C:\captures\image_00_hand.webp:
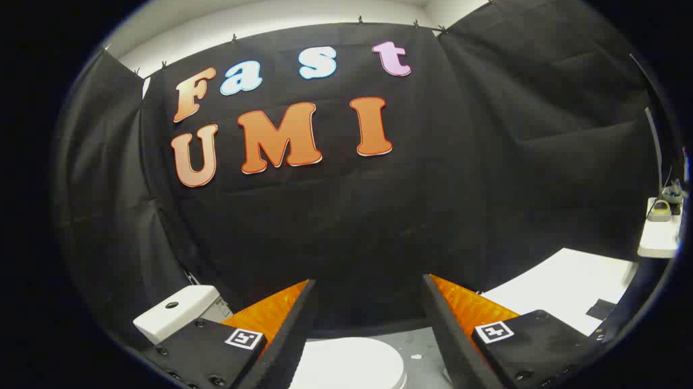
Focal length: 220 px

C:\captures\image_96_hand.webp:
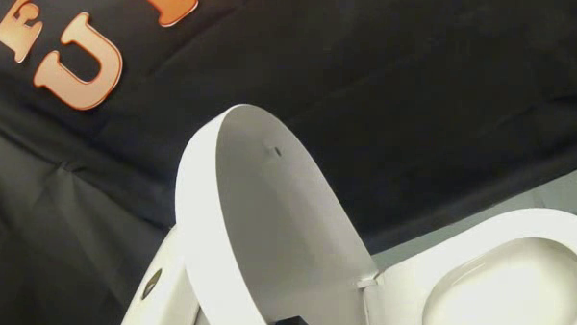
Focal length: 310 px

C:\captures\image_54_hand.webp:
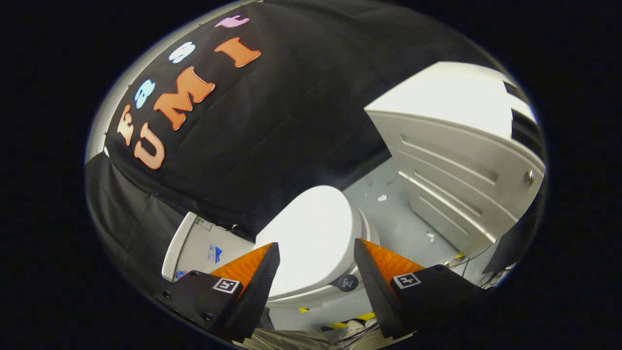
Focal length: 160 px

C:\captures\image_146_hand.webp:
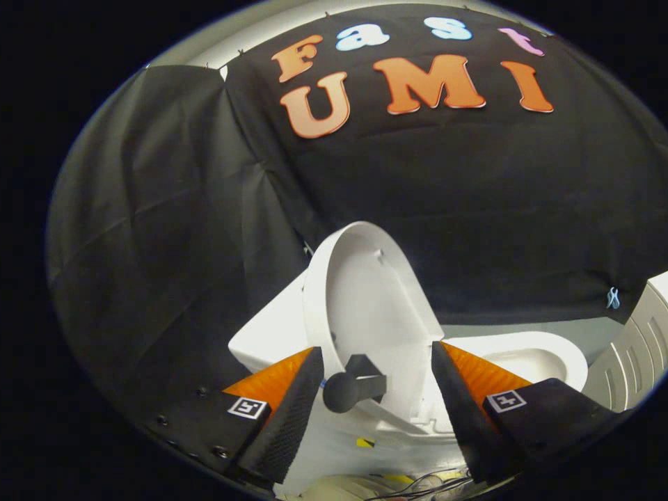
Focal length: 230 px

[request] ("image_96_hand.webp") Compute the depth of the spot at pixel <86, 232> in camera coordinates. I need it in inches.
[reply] Depth: 37.1 inches.
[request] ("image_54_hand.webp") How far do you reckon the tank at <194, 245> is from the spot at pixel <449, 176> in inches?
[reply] I get 29.4 inches.
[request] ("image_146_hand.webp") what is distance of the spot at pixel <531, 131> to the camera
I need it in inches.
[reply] It's 20.7 inches away.
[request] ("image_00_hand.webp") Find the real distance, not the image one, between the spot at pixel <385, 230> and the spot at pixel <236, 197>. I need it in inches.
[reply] approx 30.2 inches
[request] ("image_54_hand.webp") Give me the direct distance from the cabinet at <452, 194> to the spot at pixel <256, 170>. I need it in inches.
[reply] I get 39.5 inches.
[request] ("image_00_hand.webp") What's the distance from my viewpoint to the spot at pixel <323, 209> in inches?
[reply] 41.1 inches or so.
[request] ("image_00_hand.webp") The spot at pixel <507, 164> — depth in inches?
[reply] About 36.8 inches from the camera.
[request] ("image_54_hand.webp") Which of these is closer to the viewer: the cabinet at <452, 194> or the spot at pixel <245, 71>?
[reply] The closer one is the cabinet at <452, 194>.
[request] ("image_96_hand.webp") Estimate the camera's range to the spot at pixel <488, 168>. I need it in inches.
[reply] The depth is 39.3 inches.
